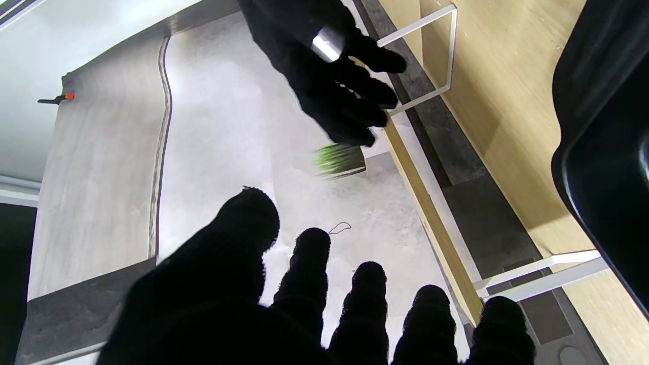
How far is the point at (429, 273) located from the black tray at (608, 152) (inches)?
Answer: 13.7 inches
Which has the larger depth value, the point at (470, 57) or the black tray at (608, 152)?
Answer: the point at (470, 57)
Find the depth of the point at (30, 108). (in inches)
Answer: 41.6 inches
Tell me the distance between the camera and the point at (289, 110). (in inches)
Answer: 27.5 inches
